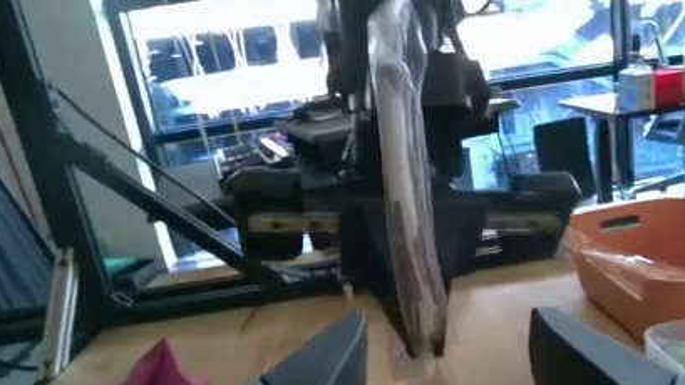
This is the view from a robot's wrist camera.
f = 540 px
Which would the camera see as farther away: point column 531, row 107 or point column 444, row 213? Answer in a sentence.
My answer is point column 531, row 107.
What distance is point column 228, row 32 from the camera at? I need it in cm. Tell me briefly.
Close to 355 centimeters.
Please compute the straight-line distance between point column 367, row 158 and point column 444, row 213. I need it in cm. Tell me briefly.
Roughly 5 centimeters.
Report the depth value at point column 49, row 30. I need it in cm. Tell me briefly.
335 centimeters, roughly.
